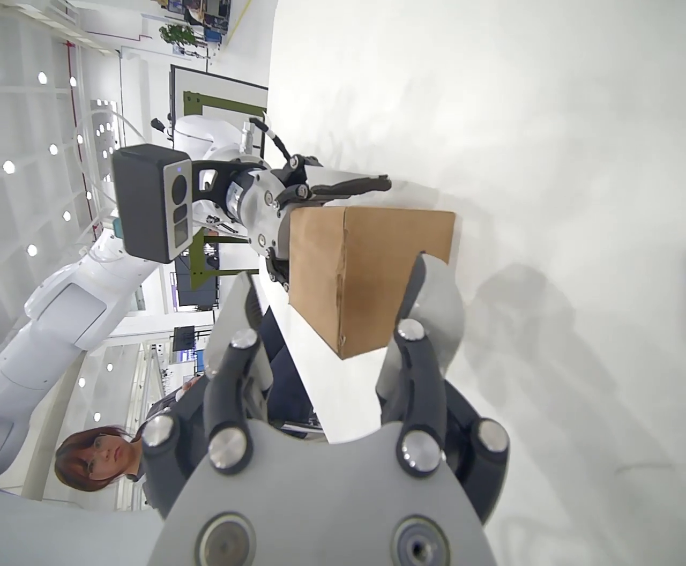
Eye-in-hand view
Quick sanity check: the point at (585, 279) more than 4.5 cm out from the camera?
yes
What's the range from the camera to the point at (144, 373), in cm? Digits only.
488.8
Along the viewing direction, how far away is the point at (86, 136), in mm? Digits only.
5066
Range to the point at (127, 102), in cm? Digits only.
502.4
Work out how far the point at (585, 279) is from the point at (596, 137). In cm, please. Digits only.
6.0
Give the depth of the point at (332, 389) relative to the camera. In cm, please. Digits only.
35.2
